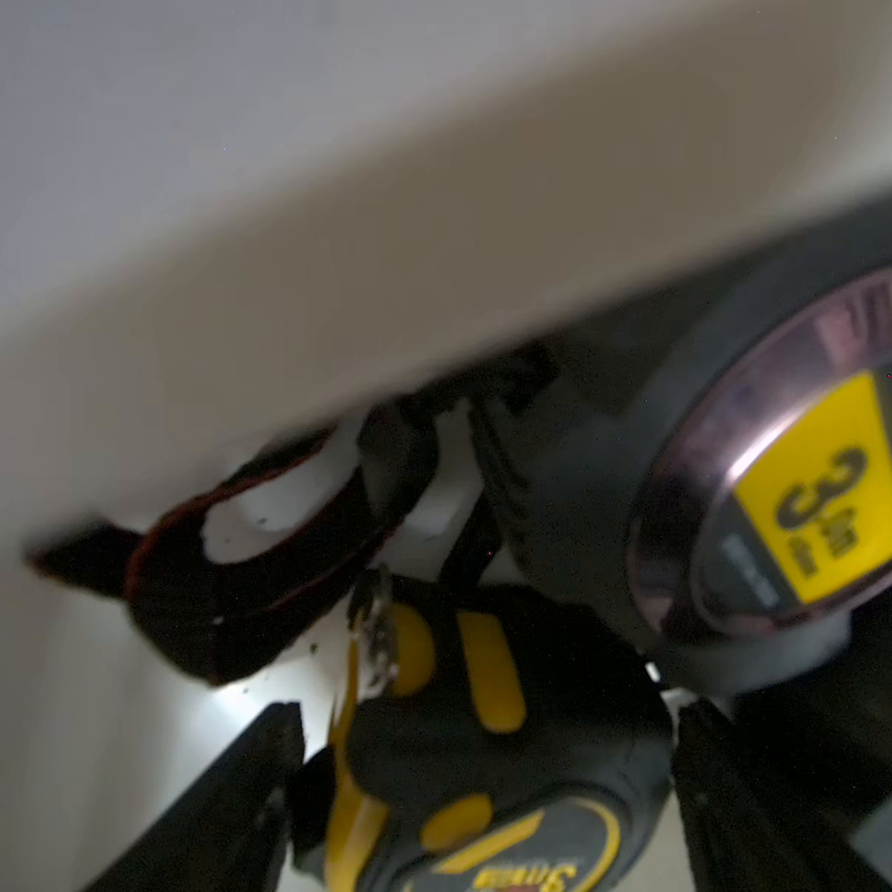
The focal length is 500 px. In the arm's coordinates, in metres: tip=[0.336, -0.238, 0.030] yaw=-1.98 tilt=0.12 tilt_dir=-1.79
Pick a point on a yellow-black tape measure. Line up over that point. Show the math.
Yellow-black tape measure: at (502, 803)
Spot straight below the gripper: (490, 719)
Gap right in the picture ~ -0.001 m
Gap up in the picture ~ 0.009 m (measured parallel to the ground, though from here the point appears below the landing spot)
Picture right, in the arm's axes = (cos(yaw), sin(yaw)) = (cos(-1.98), sin(-1.98)) = (-0.398, -0.917)
Picture up, in the arm's axes = (-sin(yaw), cos(yaw)) = (0.917, -0.398)
Move = gap right * picture right + gap up * picture up = -0.001 * (-0.398, -0.917) + 0.009 * (0.917, -0.398) = (0.009, -0.003) m
Target = tip + move = (0.336, -0.238) + (0.009, -0.003) = (0.345, -0.241) m
Length of the move = sqrt(0.009**2 + (-0.003)**2) = 0.009 m
Lined up to begin with (within 0.02 m)? 0.009 < 0.02, so yes
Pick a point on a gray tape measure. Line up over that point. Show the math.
Gray tape measure: at (820, 495)
Spot straight below the gripper: (490, 719)
Gap right in the picture ~ 0.031 m
Gap up in the picture ~ 0.059 m
Picture right, in the arm's axes = (cos(yaw), sin(yaw)) = (cos(-1.98), sin(-1.98)) = (-0.398, -0.917)
Picture up, in the arm's axes = (-sin(yaw), cos(yaw)) = (0.917, -0.398)
Move = gap right * picture right + gap up * picture up = 0.031 * (-0.398, -0.917) + 0.059 * (0.917, -0.398) = (0.042, -0.052) m
Target = tip + move = (0.336, -0.238) + (0.042, -0.052) = (0.378, -0.290) m
Length of the move = sqrt(0.042**2 + (-0.052)**2) = 0.067 m
Lined up to begin with (within 0.02 m)? 0.067 >= 0.02, so no
